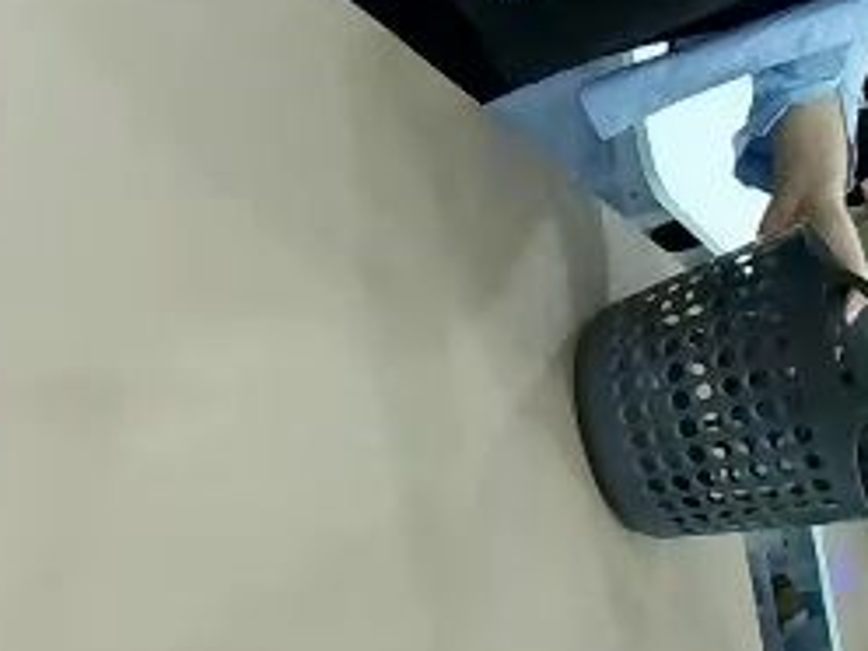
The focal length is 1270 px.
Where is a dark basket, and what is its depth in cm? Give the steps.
Position in the image: (736, 400)
Opposite edges: (721, 258), (750, 526)
Span in pixels = √((750 − 721)² + (526 − 258)²) = 270 px
Physical span ≈ 20.2 cm
Distance = focal length × physical span ÷ span in pixels = 1270 × 20.2 ÷ 270 = 95.0 cm
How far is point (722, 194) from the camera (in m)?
1.619
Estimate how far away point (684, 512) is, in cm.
96.1
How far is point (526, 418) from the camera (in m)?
0.876
